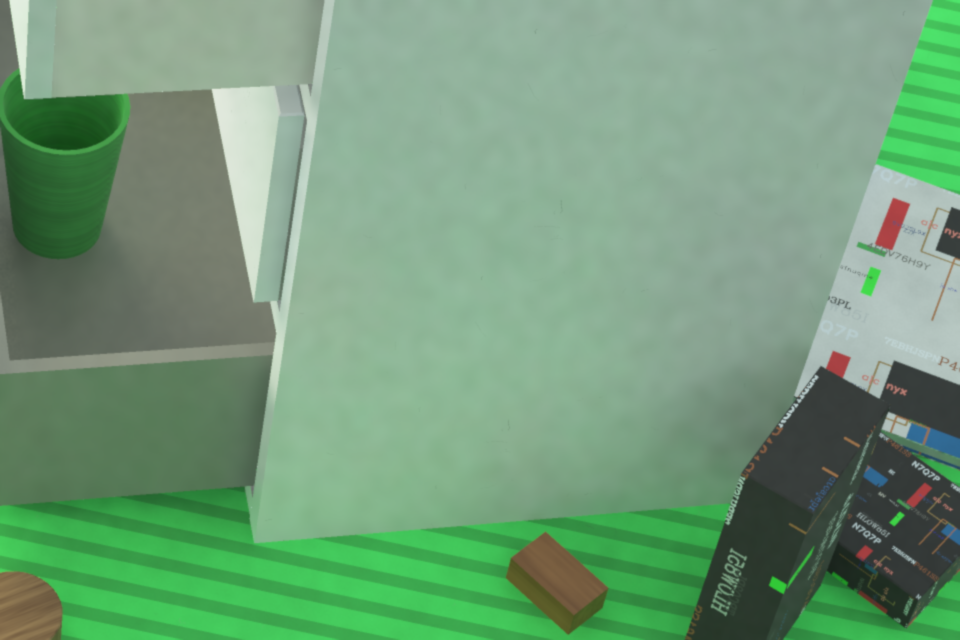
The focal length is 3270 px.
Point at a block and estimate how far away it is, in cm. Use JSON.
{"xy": [556, 583], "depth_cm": 171.3}
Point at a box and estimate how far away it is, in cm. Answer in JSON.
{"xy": [789, 513], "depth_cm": 159.4}
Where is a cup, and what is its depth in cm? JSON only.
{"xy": [60, 166], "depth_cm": 172.9}
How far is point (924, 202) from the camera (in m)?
1.932
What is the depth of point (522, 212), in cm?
155.0
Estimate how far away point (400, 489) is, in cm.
171.3
